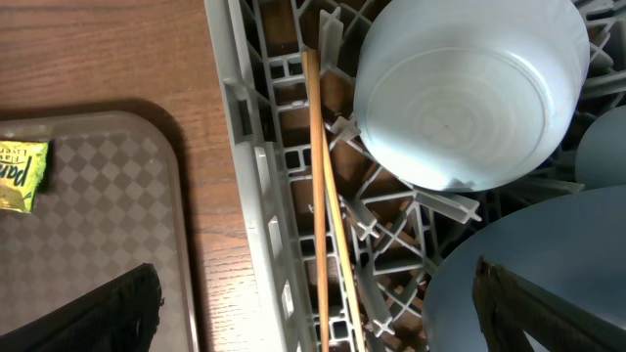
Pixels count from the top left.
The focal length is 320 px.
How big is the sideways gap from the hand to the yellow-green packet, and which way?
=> Left by 23 cm
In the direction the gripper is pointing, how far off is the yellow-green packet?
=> 16 cm
